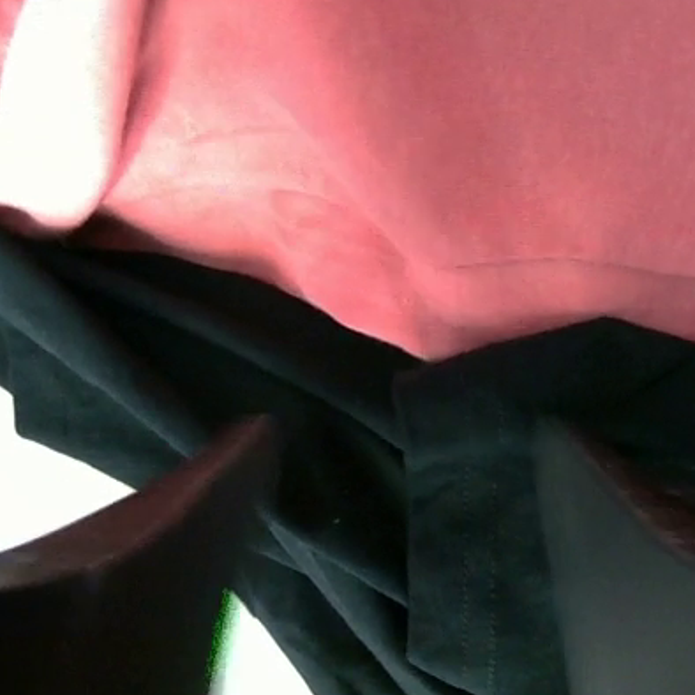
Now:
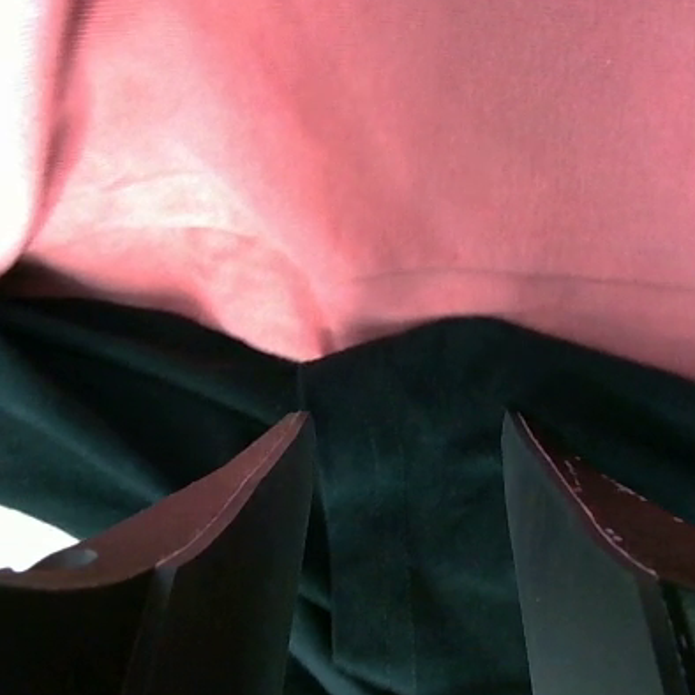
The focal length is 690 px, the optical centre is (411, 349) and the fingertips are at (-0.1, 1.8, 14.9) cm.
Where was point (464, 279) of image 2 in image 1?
[586, 273]
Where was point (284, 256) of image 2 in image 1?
[380, 231]
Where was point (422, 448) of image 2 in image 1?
[520, 453]
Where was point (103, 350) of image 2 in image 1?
[170, 314]
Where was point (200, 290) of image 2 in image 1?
[282, 257]
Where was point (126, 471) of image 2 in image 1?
[186, 440]
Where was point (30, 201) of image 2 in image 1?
[107, 155]
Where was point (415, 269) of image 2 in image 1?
[530, 258]
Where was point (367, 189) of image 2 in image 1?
[485, 164]
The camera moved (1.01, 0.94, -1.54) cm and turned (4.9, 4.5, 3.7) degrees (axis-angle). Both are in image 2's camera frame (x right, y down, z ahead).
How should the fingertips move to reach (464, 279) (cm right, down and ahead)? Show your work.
In image 1: (586, 273)
Lens distortion: small
Without the rotation = (586, 273) rotated by (-4.9, -4.5, -3.7) degrees = (525, 324)
Parallax in x = 525 - 464 = 61 px
Pixels from centre = 525 - 411 = 114 px
Depth = (focal length * move right - pixels from centre * move ahead) / parallax = (690 * 1.01 - 114 * (-1.54)) / 61 = (696.9 - (-175.56)) / 61 = 872.46 / 61 = 14.3 cm
Right of the camera = (x - centre x) * depth / focal length = (464 - 411) * 14.3 / 690 = 1.1 cm
Down from the camera = (y - centre y) * depth / focal length = (279 - 349) * 14.3 / 690 = -1.5 cm
From the fingertips = (right, down, depth) - fingertips = (1.1, -1.5, 14.3) - (-0.1, 1.8, 14.9) = (1.2, -3.3, -0.6) cm
Between the fingers? no
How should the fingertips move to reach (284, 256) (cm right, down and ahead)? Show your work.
In image 1: (380, 231)
Lens distortion: small
Without the rotation = (380, 231) rotated by (-4.9, -4.5, -3.7) degrees = (320, 294)
Parallax in y = 294 - 256 = 38 px
Pixels from centre = 294 - 349 = -55 px
Depth = (focal length * move down - pixels from centre * move ahead) / parallax = (690 * 0.94 - (-55) * (-1.54)) / 38 = (648.6 - 84.7) / 38 = 563.9 / 38 = 14.8 cm
Right of the camera = (x - centre x) * depth / focal length = (284 - 411) * 14.8 / 690 = -2.7 cm
Down from the camera = (y - centre y) * depth / focal length = (256 - 349) * 14.8 / 690 = -2.0 cm
From the fingertips = (right, down, depth) - fingertips = (-2.7, -2.0, 14.8) - (-0.1, 1.8, 14.9) = (-2.6, -3.8, -0.1) cm
Between the fingers? no
